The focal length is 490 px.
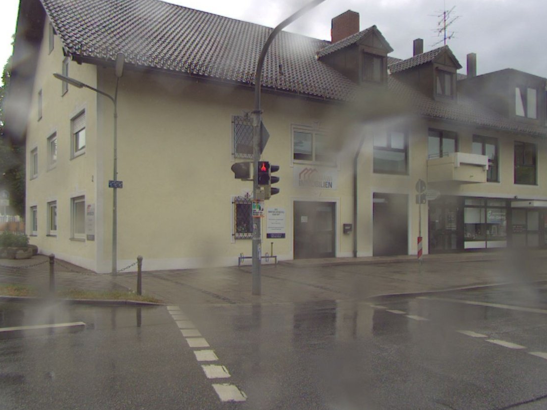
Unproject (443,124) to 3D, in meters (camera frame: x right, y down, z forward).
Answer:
(7.78, -3.59, 24.17)

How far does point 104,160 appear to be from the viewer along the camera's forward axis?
14371mm

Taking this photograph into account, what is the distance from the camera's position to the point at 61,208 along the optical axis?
17.4 metres

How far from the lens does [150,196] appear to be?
15.2 metres

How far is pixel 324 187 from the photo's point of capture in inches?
777

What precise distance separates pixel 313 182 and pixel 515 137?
14.7 meters

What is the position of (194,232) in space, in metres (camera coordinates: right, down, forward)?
(-2.68, 0.87, 16.15)

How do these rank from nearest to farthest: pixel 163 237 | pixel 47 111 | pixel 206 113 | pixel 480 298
1. pixel 480 298
2. pixel 163 237
3. pixel 206 113
4. pixel 47 111

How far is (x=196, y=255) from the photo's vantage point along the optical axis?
1614 centimetres

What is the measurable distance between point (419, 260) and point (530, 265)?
4.90 m

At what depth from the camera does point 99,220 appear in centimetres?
1422

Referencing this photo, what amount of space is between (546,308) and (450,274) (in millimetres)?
5535

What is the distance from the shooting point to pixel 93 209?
46.5 feet

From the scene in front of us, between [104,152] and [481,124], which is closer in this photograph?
[104,152]

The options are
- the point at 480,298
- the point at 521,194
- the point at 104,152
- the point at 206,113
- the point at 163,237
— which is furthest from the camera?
the point at 521,194

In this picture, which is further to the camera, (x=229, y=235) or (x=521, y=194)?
(x=521, y=194)

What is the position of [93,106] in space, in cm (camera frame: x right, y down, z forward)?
(-541, -285, 1422)

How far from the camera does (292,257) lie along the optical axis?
18.0 m

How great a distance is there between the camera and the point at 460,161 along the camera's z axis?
22.7 metres

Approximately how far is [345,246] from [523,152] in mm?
14915

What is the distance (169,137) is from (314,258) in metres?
6.61

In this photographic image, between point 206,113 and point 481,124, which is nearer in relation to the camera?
point 206,113

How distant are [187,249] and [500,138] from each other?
60.7ft
